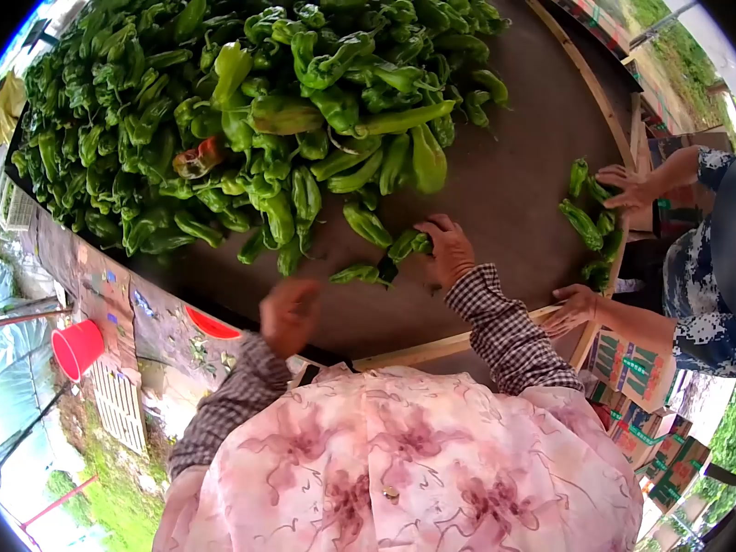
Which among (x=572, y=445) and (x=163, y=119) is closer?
(x=572, y=445)

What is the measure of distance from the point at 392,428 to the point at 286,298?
0.205 meters

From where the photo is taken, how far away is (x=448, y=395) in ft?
0.793

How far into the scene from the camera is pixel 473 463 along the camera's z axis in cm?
15.8

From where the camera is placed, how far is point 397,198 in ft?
1.533

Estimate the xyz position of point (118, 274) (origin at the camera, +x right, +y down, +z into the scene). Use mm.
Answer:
(-1262, -20, 1015)

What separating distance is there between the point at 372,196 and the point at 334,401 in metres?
0.328

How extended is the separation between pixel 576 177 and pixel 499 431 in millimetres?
547

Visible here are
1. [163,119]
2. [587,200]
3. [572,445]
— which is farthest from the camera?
[587,200]

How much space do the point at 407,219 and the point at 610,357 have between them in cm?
150.2

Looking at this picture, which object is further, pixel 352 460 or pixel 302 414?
pixel 302 414

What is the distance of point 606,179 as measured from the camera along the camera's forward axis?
1.542 feet

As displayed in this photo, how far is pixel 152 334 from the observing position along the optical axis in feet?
3.796

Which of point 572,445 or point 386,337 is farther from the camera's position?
point 386,337

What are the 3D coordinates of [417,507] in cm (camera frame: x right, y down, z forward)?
(3.1, 14.3, 13.0)

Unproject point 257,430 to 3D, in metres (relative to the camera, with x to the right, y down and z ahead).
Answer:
(-0.088, 0.121, 0.187)

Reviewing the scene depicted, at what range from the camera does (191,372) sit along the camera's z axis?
1.212 meters

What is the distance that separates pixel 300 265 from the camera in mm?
492

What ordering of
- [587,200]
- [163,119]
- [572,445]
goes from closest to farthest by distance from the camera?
[572,445] < [163,119] < [587,200]

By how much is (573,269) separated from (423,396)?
55.5 centimetres

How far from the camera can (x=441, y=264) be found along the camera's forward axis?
1.343 ft

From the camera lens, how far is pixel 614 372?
1.061 meters

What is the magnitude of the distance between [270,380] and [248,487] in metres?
0.190
